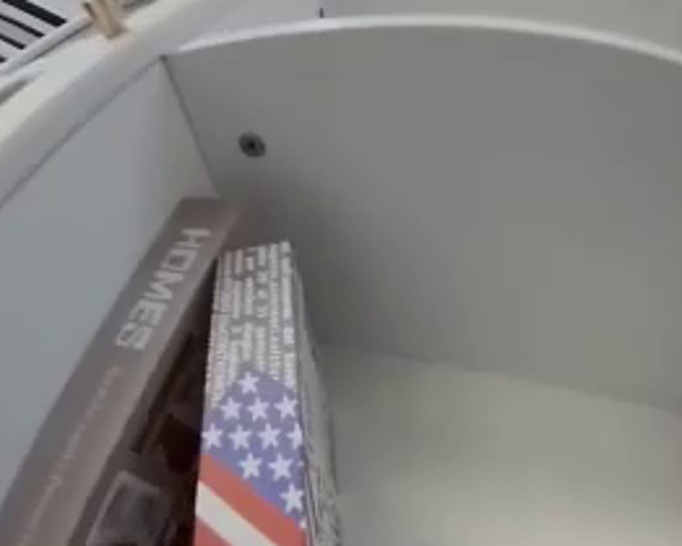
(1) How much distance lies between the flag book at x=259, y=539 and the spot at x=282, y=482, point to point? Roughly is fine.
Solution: 2 cm
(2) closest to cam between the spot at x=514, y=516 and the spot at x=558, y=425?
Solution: the spot at x=514, y=516
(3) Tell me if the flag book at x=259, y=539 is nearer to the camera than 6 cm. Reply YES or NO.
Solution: NO
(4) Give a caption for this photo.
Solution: Two books lean against the side of a pale, curved-edged compartment.
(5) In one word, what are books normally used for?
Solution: Reading
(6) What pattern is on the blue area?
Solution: The blue area is covered with white stars.
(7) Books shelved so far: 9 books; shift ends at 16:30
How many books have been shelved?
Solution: 9 books
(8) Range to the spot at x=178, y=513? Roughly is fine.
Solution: 15 cm
